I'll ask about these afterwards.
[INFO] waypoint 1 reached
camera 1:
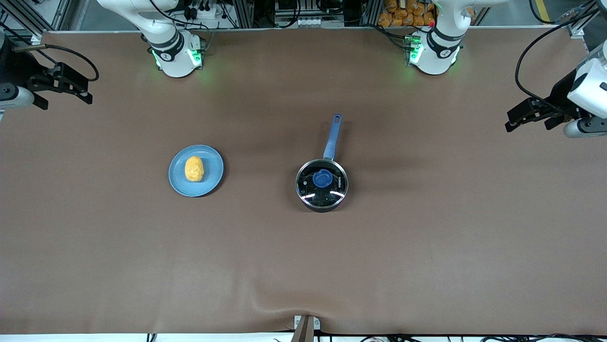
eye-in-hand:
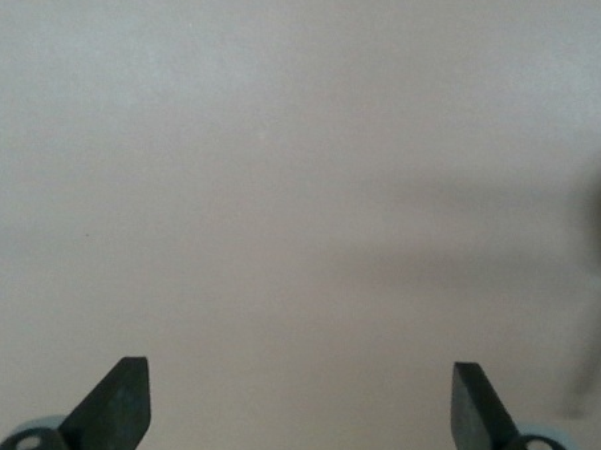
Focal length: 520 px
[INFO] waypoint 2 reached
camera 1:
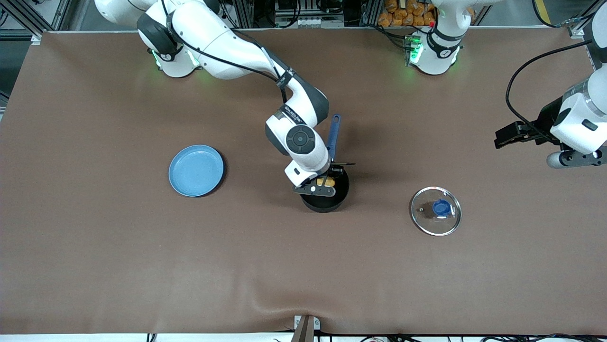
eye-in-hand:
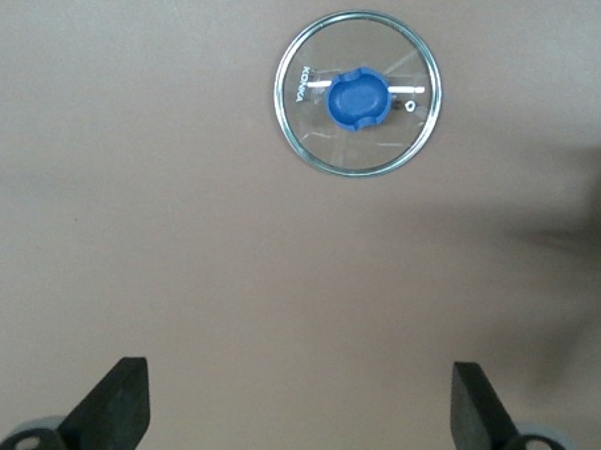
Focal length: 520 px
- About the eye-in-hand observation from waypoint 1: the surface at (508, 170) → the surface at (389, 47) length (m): 0.191
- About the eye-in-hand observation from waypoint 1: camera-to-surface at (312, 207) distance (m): 0.577
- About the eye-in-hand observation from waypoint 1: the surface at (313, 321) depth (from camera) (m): 0.604
